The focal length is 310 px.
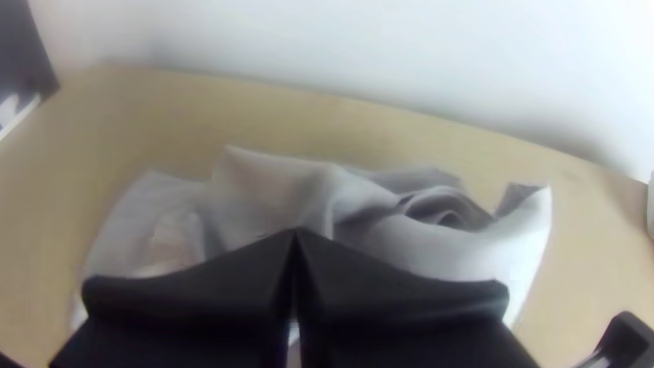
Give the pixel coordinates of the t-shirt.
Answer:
[439,236]

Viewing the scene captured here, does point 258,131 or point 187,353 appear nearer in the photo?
point 187,353

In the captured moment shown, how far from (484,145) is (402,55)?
0.193 metres

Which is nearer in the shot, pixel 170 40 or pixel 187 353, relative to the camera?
pixel 187 353

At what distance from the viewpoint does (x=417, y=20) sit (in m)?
0.361

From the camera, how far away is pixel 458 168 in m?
0.273

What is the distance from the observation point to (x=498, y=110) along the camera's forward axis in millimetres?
403

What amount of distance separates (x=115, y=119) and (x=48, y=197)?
15.6cm

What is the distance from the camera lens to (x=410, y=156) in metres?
0.285

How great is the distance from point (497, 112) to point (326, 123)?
10.99 inches

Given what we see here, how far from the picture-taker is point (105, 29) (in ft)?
1.911

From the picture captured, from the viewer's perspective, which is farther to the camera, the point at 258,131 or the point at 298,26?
the point at 298,26

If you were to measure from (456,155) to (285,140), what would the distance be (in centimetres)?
17.3

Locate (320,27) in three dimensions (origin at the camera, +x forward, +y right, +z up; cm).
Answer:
(41.9, -0.6, 23.6)

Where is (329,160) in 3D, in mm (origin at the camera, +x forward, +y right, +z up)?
(284, 2, 22)

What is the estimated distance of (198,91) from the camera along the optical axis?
0.387 meters

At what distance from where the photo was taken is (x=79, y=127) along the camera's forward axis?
34.5 centimetres

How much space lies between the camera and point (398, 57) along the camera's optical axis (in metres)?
0.412
